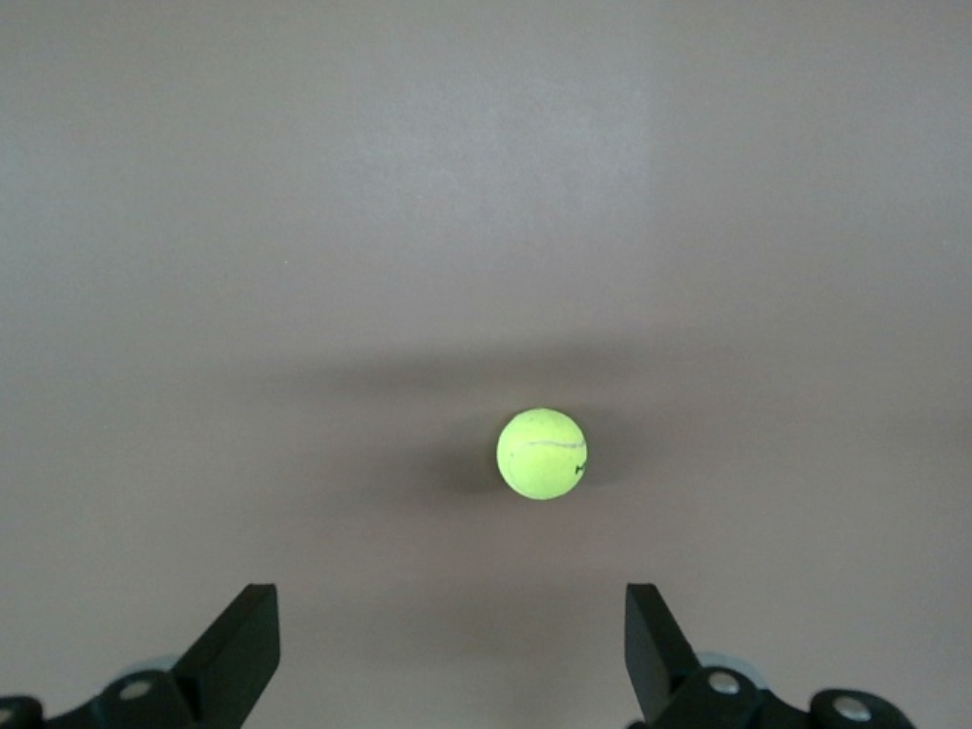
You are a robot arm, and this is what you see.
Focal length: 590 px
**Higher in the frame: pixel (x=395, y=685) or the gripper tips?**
The gripper tips.

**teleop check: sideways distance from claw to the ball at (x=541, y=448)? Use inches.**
Right by 1.8 in.

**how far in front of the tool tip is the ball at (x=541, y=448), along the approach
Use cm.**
24.3 cm.

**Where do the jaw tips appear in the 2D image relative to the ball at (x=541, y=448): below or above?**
Below.

